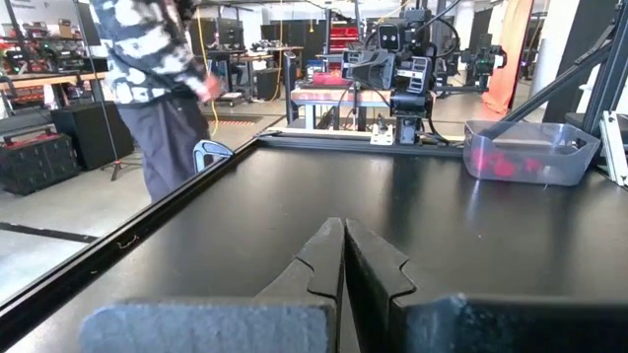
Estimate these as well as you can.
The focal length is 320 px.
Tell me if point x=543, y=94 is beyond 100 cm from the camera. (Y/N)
N
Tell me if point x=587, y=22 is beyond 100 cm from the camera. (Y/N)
Y
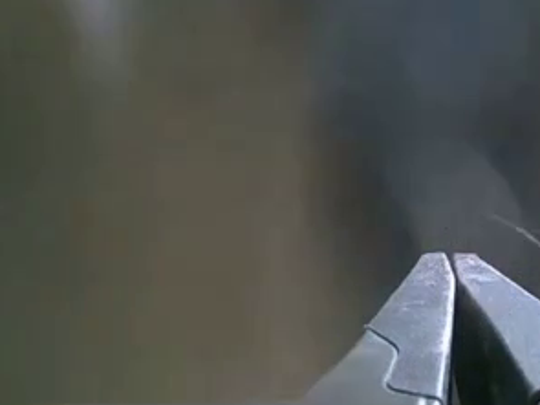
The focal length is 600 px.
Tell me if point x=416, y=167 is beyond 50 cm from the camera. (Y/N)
N
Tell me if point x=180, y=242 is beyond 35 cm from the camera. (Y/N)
N
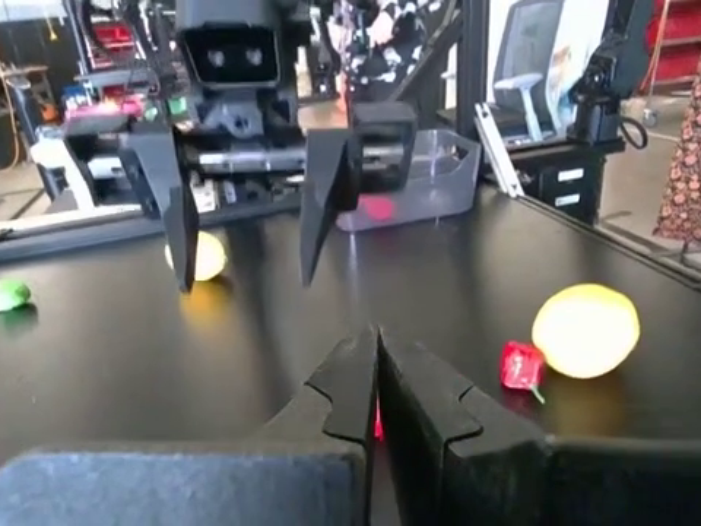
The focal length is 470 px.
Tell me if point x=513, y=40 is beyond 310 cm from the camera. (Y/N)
N
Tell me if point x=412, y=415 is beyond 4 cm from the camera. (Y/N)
Y
